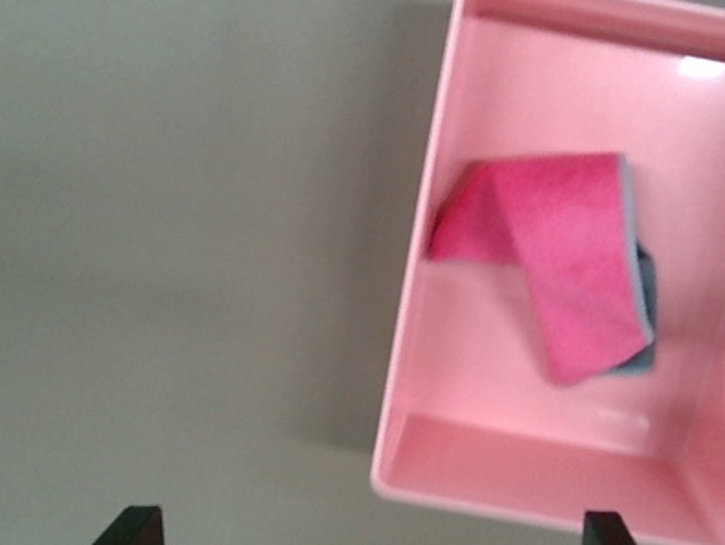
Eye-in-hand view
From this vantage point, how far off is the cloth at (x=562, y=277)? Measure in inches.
The cloth at (x=562, y=277) lies at roughly 17.6 in from the camera.
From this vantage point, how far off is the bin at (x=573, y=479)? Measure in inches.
The bin at (x=573, y=479) lies at roughly 19.4 in from the camera.
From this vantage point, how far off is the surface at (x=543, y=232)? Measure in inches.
The surface at (x=543, y=232) lies at roughly 17.5 in from the camera.
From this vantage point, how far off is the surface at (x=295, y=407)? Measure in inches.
The surface at (x=295, y=407) lies at roughly 22.2 in from the camera.
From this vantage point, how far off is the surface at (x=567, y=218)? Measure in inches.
The surface at (x=567, y=218) lies at roughly 17.2 in from the camera.
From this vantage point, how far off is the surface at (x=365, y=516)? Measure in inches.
The surface at (x=365, y=516) lies at roughly 22.9 in from the camera.
